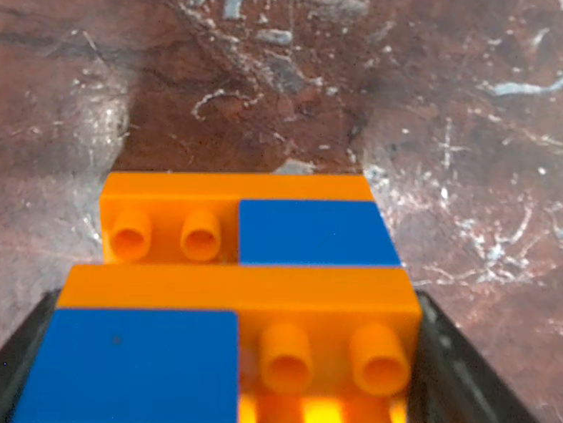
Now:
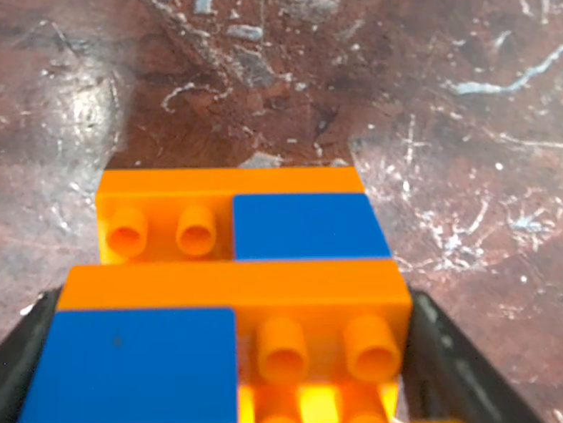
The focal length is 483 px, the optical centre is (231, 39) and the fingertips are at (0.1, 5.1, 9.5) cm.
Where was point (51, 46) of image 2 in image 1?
[82, 56]
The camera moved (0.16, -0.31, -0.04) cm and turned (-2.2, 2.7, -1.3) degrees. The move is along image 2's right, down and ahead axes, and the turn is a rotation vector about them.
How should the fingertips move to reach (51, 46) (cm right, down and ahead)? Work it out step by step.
Same point in image 1: (82, 56)
Lens distortion: small, but non-square pixels can throw off triangulation
Depth ~ 11.0 cm
Right of the camera = (x - centre x) * depth / focal length = (51 - 231) * 11.0 / 483 = -4.1 cm
Down from the camera = (y - centre y) * depth / focal length = (46 - 39) * 11.0 / 483 = 0.2 cm
From the fingertips = (right, down, depth) - fingertips = (-4.1, 0.2, 11.0) - (0.1, 5.1, 9.5) = (-4.2, -4.9, 1.5) cm
Between the fingers? no
